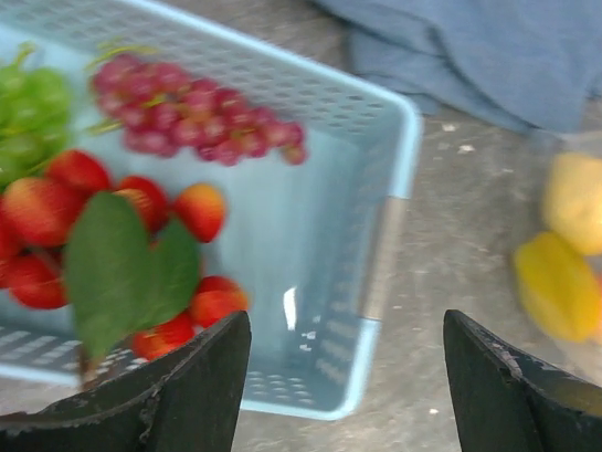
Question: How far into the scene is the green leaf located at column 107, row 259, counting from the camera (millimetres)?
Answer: 207 mm

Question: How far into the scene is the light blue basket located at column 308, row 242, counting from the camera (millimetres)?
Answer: 339 mm

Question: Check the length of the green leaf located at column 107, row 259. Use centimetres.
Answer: 7.5 cm

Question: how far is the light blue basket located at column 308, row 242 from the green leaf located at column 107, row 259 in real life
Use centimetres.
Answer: 15.8 cm

